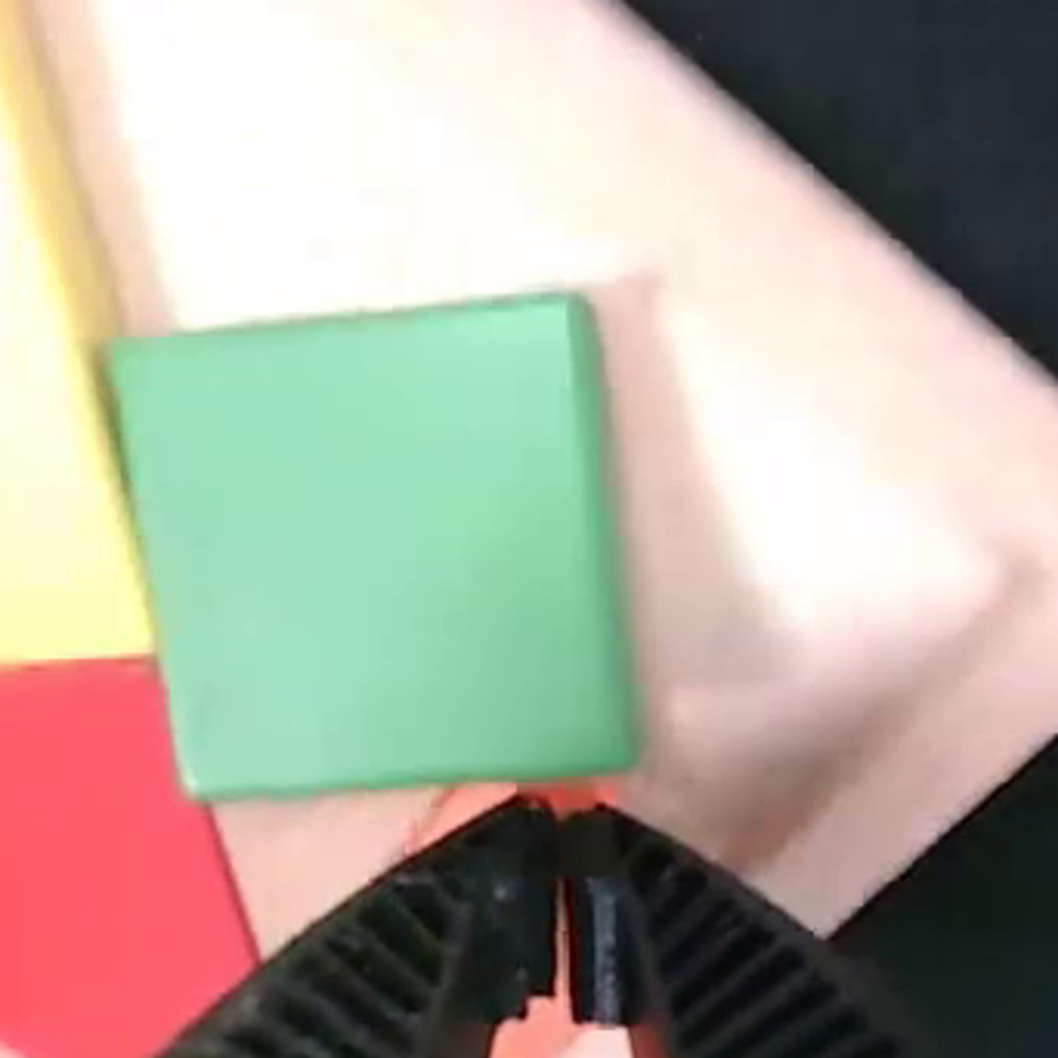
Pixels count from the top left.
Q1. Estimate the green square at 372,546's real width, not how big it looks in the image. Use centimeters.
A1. About 4.0 centimetres

